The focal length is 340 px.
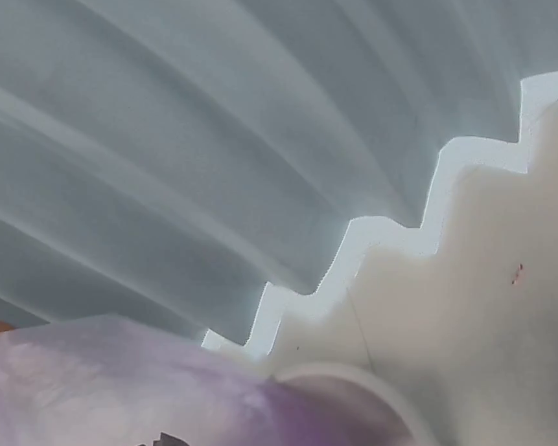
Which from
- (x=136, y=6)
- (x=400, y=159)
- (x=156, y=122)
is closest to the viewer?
(x=136, y=6)

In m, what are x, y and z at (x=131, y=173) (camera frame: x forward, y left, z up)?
(0.400, 0.181, 0.067)

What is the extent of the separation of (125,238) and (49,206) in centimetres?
13.3

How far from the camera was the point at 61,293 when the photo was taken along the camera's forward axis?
51.6 centimetres

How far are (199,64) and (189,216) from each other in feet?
0.675

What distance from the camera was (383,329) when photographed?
1.653 feet

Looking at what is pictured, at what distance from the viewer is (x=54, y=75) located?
32.3 cm

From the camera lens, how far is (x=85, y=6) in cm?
33.5

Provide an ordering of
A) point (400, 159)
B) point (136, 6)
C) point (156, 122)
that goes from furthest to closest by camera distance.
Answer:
1. point (400, 159)
2. point (156, 122)
3. point (136, 6)

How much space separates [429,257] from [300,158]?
0.238 metres

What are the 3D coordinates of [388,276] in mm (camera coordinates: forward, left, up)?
(540, -174, -79)

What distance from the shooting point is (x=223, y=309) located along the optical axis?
1.995ft

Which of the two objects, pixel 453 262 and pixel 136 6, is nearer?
pixel 136 6

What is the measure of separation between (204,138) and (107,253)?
237mm

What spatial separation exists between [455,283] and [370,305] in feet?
0.432

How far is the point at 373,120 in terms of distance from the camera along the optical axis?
0.458 meters

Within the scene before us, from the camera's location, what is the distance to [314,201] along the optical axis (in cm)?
57.7

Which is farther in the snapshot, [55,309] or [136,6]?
[55,309]

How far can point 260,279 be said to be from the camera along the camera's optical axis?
59.5 centimetres

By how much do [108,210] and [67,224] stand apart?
7.1 centimetres

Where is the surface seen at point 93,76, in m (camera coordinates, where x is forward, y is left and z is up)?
(0.351, 0.207, 0.187)

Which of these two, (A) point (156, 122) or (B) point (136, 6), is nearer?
(B) point (136, 6)

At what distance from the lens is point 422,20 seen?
1.383ft
